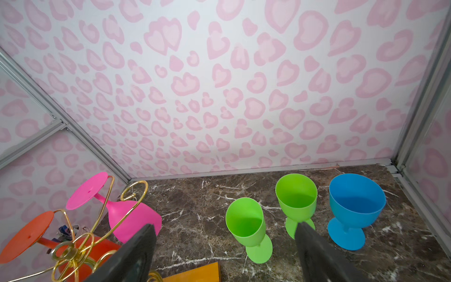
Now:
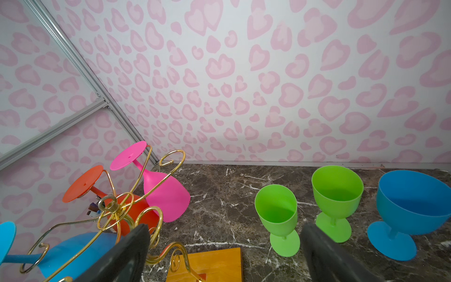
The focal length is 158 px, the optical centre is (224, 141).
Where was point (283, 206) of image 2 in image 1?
[252, 218]
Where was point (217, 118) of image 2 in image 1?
[188, 133]
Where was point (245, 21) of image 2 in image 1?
[205, 43]
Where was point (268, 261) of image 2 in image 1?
[245, 271]
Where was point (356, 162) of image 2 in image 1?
[316, 163]
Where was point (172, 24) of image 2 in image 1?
[131, 44]
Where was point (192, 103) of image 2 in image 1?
[161, 119]
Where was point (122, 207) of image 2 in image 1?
[81, 251]
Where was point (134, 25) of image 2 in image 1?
[90, 44]
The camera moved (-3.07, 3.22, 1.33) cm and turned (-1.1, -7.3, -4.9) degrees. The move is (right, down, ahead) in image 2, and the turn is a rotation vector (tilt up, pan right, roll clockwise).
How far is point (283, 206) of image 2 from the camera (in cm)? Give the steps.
Match in image 1: (252, 218)
Lens distortion: small, but non-square pixels can throw off triangulation
Depth by eye ~ 35.9 cm
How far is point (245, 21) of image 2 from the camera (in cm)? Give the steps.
Match in image 1: (205, 43)
Lens distortion: small, but non-square pixels can throw off triangulation
Depth by eye ~ 40.3 cm
